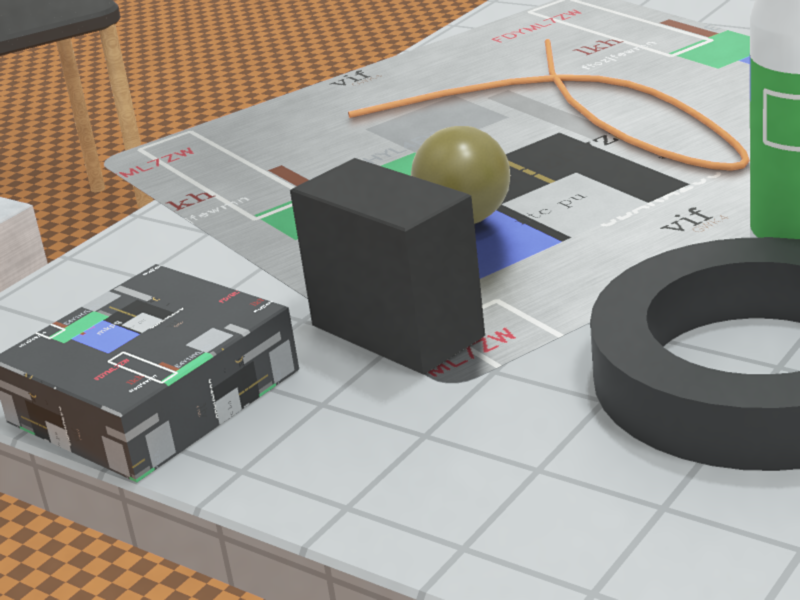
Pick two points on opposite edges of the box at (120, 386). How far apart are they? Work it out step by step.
Real span ~ 9.6 cm
Endpoints: (37, 435), (270, 301)
Span in the image = sqrt((270 - 37)**2 + (435 - 301)**2) = 269 px
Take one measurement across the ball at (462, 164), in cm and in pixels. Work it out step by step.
Real span ~ 4.1 cm
Endpoints: (428, 138), (504, 196)
Span in the image = sqrt((504 - 428)**2 + (196 - 138)**2) = 96 px
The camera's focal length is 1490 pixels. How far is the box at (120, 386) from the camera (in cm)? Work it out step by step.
Depth = focal length * real span / span in the image = 1490 * 9.6 / 269 = 53.2 cm
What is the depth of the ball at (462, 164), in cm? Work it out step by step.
Depth = focal length * real span / span in the image = 1490 * 4.1 / 96 = 63.6 cm
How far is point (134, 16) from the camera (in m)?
3.868
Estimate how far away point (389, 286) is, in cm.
53.6
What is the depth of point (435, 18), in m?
3.579
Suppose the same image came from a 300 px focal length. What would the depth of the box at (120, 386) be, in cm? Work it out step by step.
Depth = focal length * real span / span in the image = 300 * 9.6 / 269 = 10.7 cm
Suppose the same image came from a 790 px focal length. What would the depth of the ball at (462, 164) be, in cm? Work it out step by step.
Depth = focal length * real span / span in the image = 790 * 4.1 / 96 = 33.7 cm
